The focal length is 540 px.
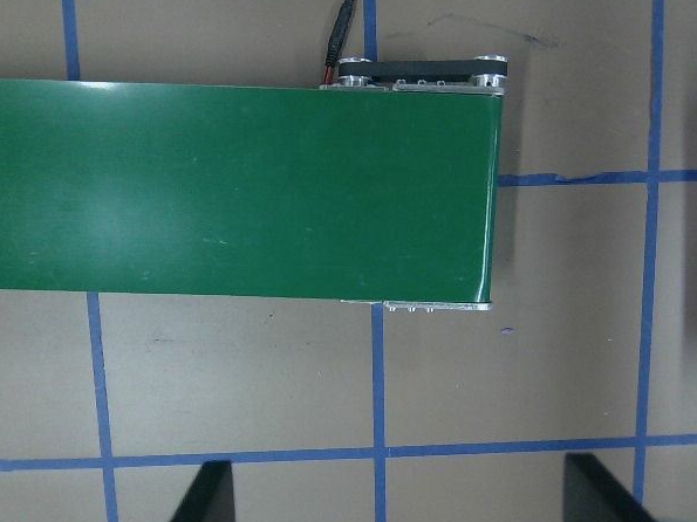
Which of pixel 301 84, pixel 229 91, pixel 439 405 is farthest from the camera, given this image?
pixel 439 405

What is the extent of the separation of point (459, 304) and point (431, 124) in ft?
0.44

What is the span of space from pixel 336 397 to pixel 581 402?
0.729 ft

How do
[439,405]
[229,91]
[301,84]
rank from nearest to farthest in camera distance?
1. [229,91]
2. [301,84]
3. [439,405]

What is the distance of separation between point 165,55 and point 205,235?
0.16m

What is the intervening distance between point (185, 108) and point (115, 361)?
234 mm

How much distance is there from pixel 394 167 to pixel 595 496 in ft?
0.97

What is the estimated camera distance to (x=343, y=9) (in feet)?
1.43

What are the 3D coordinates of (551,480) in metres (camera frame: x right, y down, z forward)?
(0.188, 0.203, 0.496)

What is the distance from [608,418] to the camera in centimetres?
48.8

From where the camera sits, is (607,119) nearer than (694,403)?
Yes

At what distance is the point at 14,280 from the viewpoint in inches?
15.88

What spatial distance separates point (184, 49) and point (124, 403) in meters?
0.31

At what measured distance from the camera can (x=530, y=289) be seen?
473 millimetres

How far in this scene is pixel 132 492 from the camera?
49.4 centimetres

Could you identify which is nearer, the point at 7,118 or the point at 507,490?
the point at 7,118

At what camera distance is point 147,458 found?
490 millimetres

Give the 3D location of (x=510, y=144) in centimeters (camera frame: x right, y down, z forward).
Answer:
(13.7, -9.9, 45.6)

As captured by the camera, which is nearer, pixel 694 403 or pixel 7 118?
pixel 7 118

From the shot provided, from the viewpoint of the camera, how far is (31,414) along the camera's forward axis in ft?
1.59

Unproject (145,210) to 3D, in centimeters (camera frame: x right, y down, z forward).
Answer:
(-14.7, -3.7, 39.6)

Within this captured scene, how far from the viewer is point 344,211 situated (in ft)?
1.29

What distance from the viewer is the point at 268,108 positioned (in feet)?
1.26
